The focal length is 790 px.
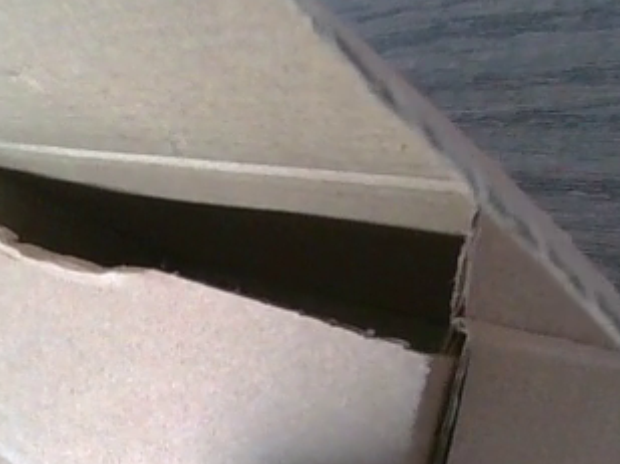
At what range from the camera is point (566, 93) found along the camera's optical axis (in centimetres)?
18.0

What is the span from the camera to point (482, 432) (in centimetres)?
8.9

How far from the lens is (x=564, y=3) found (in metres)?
0.184

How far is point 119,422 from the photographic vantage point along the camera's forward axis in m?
0.120

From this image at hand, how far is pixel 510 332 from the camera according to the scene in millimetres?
92

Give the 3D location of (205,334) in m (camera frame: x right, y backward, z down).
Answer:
(-0.015, -0.108, 0.014)

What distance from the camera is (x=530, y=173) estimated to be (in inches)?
7.22

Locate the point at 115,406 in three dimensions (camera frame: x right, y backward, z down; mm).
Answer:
(-31, -122, 28)

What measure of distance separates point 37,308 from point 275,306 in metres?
0.064

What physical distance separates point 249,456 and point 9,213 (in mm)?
135

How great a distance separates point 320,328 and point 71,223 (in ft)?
0.452

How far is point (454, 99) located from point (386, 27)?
32 mm

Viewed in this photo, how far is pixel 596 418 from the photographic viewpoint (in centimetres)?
11.2

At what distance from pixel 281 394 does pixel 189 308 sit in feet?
0.072

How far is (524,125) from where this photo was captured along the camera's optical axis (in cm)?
18.6

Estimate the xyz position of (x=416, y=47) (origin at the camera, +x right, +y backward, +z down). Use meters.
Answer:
(0.028, -0.211, -0.048)

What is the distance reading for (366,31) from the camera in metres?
0.223

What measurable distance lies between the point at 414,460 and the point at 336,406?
0.039 ft
